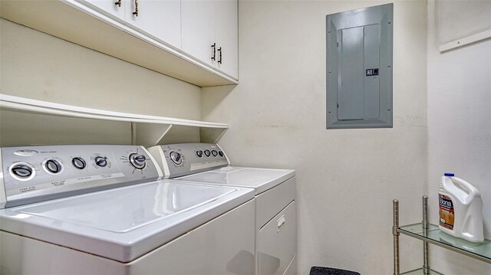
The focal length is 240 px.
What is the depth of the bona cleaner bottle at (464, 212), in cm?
118.2
